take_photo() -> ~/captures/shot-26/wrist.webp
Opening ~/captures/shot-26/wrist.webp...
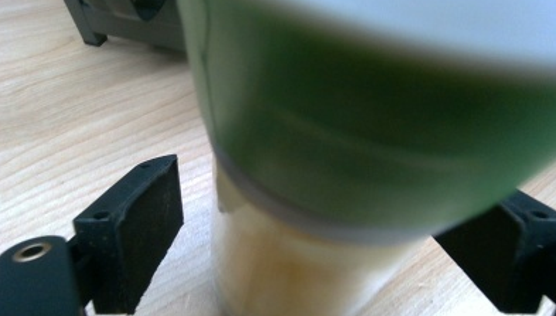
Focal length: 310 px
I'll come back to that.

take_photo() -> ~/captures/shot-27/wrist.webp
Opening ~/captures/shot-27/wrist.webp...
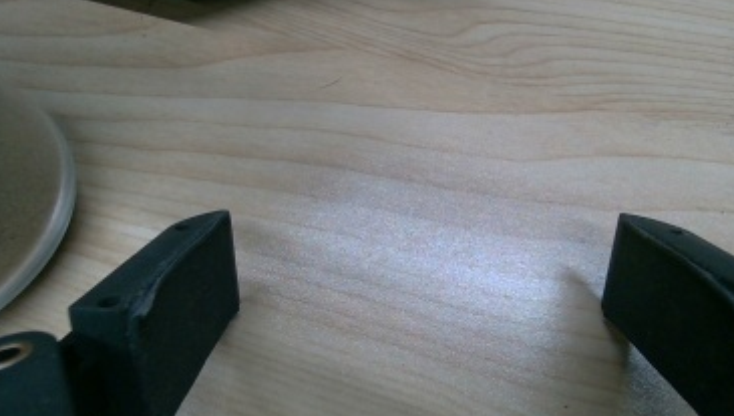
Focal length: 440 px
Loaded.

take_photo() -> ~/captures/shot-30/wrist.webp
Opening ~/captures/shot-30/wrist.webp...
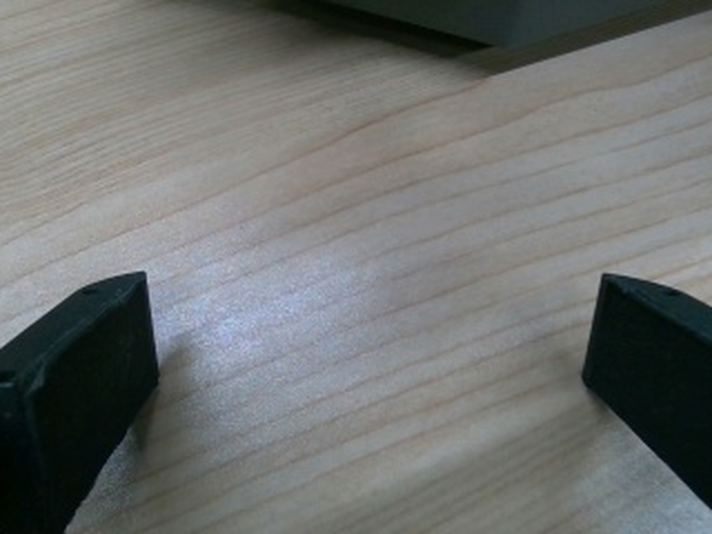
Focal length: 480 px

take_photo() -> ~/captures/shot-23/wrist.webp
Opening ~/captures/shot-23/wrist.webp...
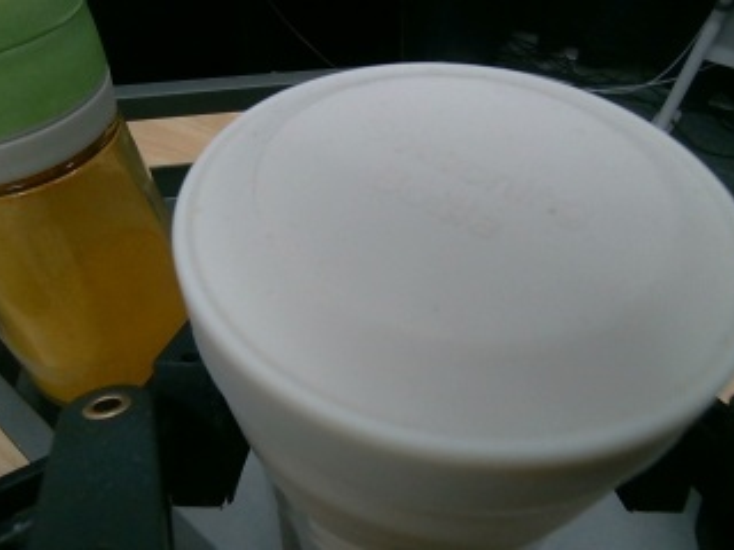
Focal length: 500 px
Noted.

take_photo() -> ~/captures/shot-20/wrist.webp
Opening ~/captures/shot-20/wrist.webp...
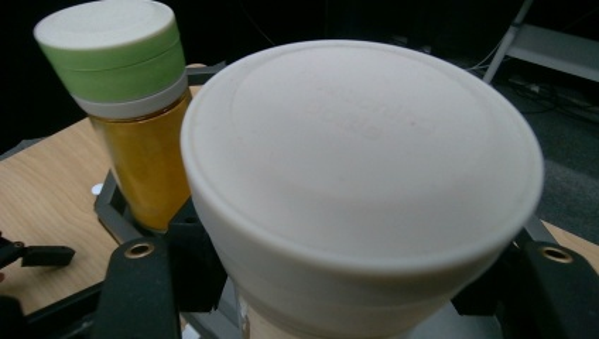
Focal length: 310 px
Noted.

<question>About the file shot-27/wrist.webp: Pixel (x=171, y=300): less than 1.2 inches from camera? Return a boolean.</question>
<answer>False</answer>
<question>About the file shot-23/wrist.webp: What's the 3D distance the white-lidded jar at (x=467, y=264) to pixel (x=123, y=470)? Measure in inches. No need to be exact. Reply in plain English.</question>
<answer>Around 2 inches.</answer>
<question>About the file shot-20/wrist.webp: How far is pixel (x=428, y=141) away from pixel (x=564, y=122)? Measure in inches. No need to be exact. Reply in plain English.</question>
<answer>Best guess: 98 inches.</answer>
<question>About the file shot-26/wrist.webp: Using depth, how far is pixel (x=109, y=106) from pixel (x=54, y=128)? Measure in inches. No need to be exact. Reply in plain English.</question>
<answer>It comes to 1 inch.</answer>
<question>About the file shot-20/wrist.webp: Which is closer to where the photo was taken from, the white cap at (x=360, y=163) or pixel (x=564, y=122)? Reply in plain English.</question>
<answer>The white cap at (x=360, y=163) is closest.</answer>
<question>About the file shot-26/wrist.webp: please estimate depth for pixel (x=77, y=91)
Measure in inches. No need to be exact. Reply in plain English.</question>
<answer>Around 7 inches.</answer>
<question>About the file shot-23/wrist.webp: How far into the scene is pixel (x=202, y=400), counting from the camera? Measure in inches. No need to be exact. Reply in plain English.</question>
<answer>3 inches.</answer>
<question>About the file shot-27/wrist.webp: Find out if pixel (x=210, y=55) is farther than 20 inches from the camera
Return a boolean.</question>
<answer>False</answer>
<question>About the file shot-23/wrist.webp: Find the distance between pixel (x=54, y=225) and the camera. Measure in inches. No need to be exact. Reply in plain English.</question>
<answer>Its depth is about 5 inches.</answer>
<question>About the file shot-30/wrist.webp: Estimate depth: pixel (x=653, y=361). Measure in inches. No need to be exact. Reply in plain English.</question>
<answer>That's 3 inches.</answer>
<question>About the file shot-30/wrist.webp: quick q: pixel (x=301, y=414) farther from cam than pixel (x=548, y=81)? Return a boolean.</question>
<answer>False</answer>
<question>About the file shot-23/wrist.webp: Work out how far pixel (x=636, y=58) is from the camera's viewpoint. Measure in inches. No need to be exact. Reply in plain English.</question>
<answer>Somewhere near 89 inches.</answer>
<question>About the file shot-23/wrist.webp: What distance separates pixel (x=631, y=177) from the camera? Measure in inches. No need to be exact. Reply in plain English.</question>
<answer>The depth is 3 inches.</answer>
